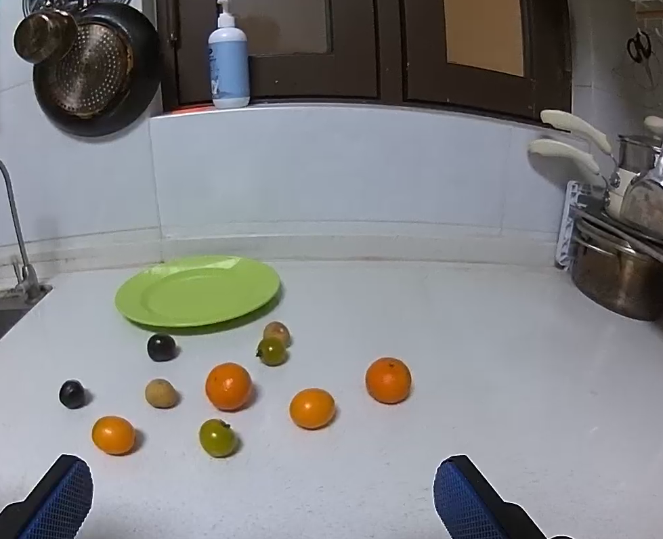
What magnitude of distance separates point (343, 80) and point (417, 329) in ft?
1.419

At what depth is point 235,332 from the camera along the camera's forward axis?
459 mm

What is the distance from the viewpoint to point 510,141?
65.3 cm

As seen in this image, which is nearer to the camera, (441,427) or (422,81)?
(441,427)

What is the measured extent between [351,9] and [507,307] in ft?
1.741

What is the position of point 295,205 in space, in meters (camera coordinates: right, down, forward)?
(-0.055, -0.103, 0.663)

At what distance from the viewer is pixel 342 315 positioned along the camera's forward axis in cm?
50.8

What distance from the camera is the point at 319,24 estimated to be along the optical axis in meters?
0.638

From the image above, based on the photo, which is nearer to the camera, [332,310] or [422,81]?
[332,310]

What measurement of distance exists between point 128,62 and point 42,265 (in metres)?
0.398

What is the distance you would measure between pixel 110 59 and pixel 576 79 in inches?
32.24

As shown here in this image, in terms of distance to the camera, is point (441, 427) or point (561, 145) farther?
point (561, 145)

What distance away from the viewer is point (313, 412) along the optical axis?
311mm

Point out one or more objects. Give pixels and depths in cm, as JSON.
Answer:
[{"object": "steel pot", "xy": [616, 282], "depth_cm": 54.9}]

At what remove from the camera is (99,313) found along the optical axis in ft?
1.625

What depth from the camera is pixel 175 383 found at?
36.5cm

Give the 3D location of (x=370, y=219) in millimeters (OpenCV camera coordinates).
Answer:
(64, -83, 684)

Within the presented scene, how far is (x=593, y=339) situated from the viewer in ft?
1.576
